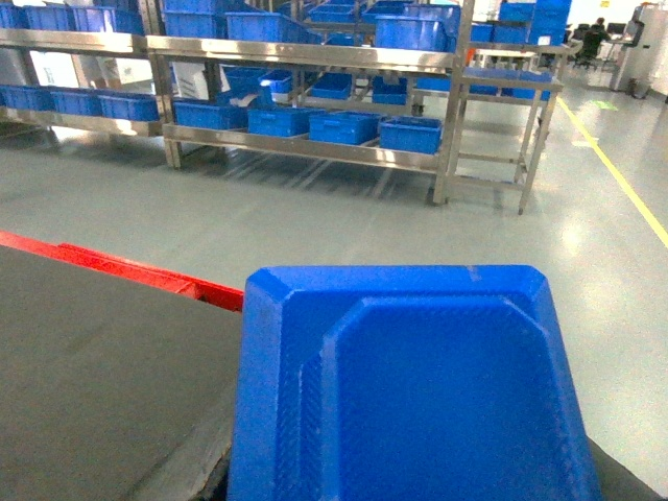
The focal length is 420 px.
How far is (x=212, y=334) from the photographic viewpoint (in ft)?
1.369

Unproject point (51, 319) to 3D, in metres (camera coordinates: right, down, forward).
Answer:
(-0.294, 0.059, 0.423)

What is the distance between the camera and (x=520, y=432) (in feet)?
0.204

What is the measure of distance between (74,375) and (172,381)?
0.084 meters

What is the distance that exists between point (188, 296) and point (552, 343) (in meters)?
0.452

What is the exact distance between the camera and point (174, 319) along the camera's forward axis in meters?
0.432

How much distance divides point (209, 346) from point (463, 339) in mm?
377

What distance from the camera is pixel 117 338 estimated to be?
1.327ft

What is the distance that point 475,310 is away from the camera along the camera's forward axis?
64 millimetres

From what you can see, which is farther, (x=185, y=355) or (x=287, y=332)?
(x=185, y=355)

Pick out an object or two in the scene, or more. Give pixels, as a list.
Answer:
- blue plastic bins (346,127)

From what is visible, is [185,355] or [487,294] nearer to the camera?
[487,294]

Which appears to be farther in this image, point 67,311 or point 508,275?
point 67,311

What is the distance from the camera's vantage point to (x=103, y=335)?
406 mm

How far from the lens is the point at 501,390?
6.3 centimetres

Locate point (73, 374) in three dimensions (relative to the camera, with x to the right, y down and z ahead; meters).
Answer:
(-0.232, 0.097, 0.361)

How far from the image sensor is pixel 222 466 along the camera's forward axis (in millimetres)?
64

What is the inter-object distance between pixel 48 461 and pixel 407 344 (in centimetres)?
33.8
